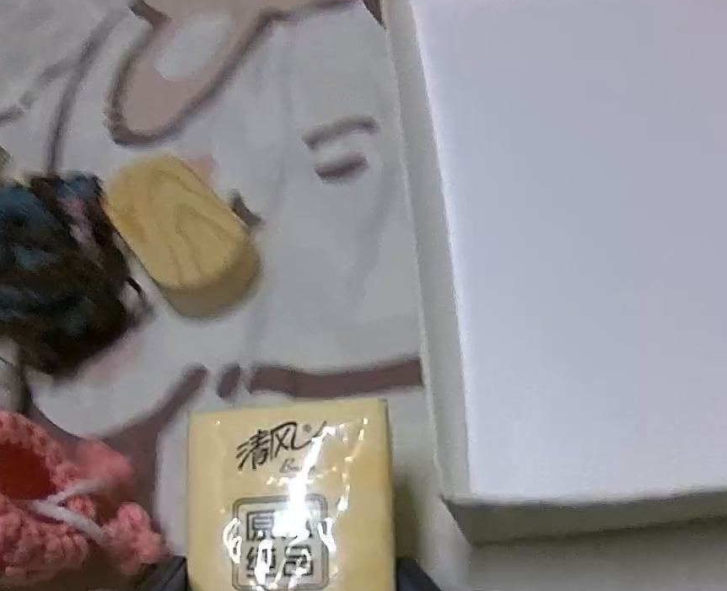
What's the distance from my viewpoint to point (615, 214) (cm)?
21.9

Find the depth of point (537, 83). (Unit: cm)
26.7

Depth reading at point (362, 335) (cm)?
22.0

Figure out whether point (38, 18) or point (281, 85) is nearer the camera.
point (281, 85)

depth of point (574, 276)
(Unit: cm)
20.9

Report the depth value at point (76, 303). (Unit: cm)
22.2

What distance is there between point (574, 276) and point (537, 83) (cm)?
10.6

